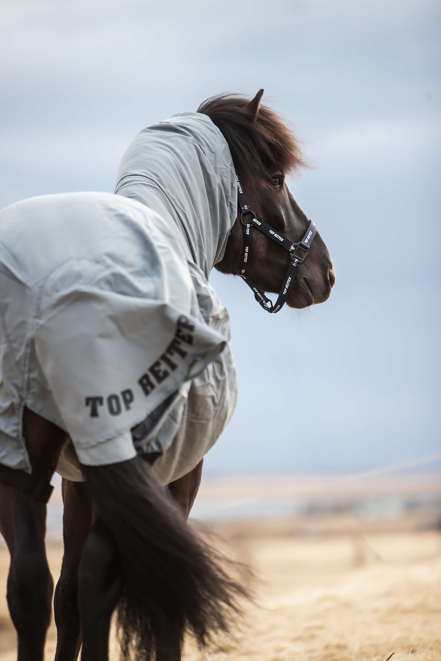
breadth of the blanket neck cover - 0.41 m
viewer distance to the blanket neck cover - 2.21 m
